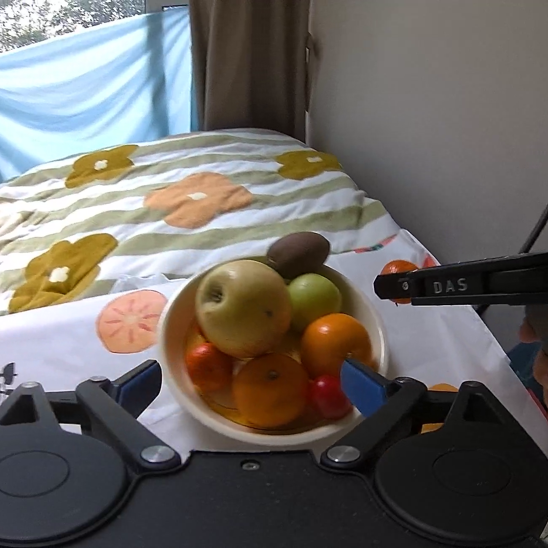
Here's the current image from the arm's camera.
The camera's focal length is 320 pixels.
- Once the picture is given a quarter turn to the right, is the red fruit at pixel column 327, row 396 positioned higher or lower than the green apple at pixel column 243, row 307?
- lower
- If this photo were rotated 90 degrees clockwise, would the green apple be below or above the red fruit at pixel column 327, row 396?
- above
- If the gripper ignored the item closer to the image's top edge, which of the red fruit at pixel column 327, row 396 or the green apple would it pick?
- the red fruit
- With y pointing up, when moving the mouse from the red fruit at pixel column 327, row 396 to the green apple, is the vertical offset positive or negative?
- positive
